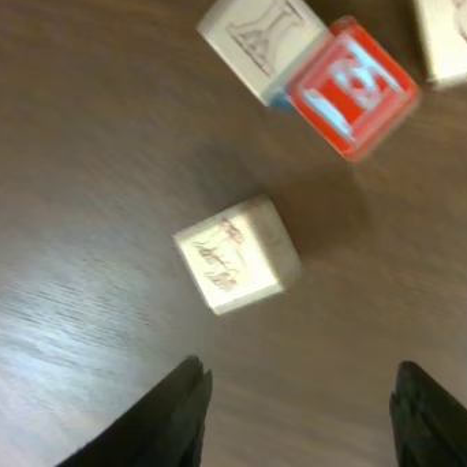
If a tracker's offset is estimated x minus true x (rightward positive), and it put the estimate on the pale wooden block at (236,247) when the truth was the red-marked cube at (354,93), is the offset positive or negative? -> negative
If only the right half of the picture were blacked out, would the red-marked cube at (354,93) be mostly blacked out too? -> yes
